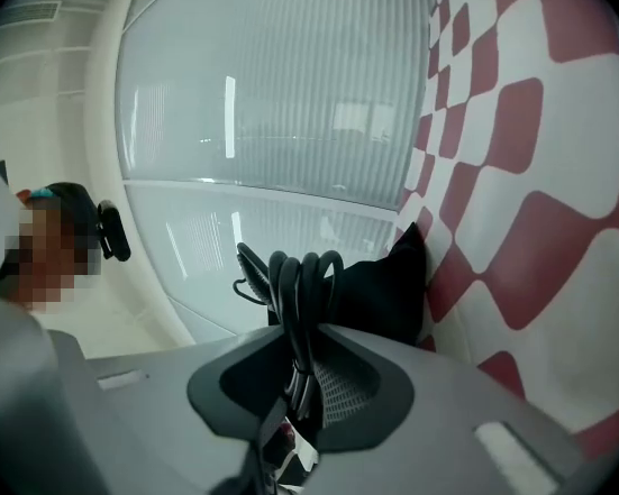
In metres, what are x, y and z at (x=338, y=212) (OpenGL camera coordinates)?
(0.088, 0.105, -0.500)

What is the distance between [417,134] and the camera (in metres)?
0.314

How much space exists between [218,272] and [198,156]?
0.562 m

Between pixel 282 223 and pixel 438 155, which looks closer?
pixel 438 155

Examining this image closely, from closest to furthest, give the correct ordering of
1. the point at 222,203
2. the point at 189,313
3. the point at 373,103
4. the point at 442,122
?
the point at 442,122, the point at 373,103, the point at 222,203, the point at 189,313

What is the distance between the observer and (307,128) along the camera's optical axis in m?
0.405

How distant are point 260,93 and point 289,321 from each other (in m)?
0.578

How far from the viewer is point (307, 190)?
498 millimetres

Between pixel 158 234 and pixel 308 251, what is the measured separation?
987 mm

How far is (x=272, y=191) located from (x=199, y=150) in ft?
1.168

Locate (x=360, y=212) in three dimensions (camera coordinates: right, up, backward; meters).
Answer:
(0.142, 0.097, -0.459)

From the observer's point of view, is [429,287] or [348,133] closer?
[429,287]

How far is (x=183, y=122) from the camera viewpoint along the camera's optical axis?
1.535ft

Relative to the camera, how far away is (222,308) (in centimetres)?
100.4

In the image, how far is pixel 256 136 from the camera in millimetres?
449

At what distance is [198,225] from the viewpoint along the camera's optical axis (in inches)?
27.45

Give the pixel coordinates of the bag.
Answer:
[388,285]

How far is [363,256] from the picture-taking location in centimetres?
55.0
